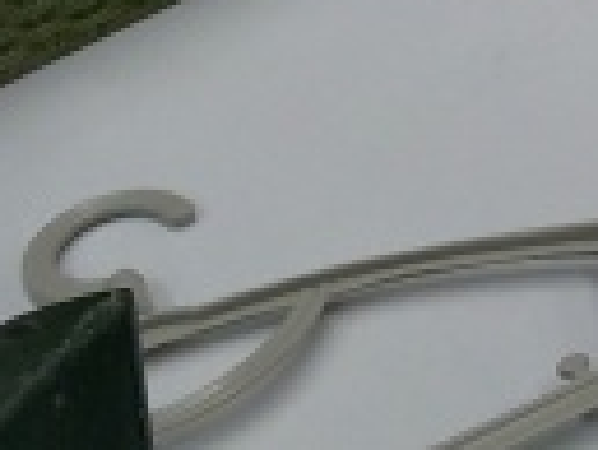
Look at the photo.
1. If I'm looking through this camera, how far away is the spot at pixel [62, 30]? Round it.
Close to 51 cm.
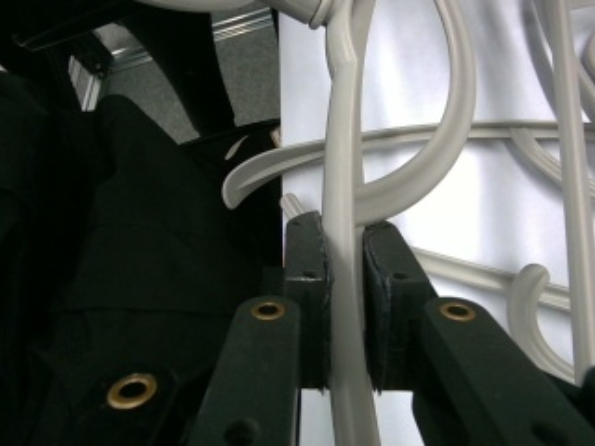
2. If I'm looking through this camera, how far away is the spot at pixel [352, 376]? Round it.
Close to 8 cm.
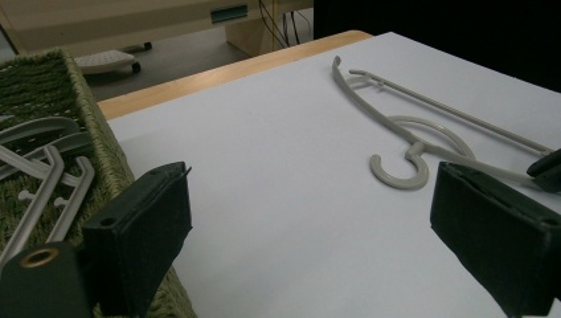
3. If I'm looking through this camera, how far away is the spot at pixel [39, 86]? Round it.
Close to 27 cm.
